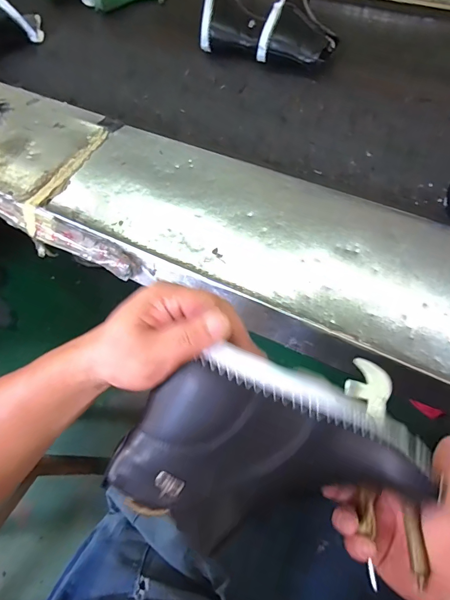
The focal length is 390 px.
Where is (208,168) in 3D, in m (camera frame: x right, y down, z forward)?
(-0.027, -0.212, 0.624)

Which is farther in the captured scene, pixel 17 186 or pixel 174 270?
pixel 17 186

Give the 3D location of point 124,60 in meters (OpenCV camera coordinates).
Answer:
(-0.228, -0.544, 0.883)

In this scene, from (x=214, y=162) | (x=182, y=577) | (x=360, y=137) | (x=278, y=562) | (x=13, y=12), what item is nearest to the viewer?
(x=182, y=577)

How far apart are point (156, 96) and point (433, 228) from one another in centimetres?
61.2

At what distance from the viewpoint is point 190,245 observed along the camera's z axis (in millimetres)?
556

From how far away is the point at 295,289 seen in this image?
499 millimetres

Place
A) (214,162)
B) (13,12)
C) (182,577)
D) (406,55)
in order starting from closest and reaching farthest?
(182,577) → (214,162) → (406,55) → (13,12)

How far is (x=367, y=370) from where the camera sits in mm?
408

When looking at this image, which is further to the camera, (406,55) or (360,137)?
(406,55)

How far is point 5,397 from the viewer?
0.308 metres

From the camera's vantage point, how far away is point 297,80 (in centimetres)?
79.3

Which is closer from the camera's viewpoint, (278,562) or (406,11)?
(278,562)

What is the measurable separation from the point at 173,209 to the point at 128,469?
40.0 cm

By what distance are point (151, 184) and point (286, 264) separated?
0.881 feet

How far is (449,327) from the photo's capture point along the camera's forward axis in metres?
0.451

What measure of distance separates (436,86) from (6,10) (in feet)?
3.083

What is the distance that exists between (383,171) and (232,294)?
36.3cm

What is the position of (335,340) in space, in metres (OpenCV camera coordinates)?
(0.132, 0.048, 0.461)

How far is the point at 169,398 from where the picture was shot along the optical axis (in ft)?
0.994

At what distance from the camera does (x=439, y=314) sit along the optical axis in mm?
462

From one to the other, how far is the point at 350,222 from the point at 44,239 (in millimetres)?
481

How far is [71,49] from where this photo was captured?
94.4 cm
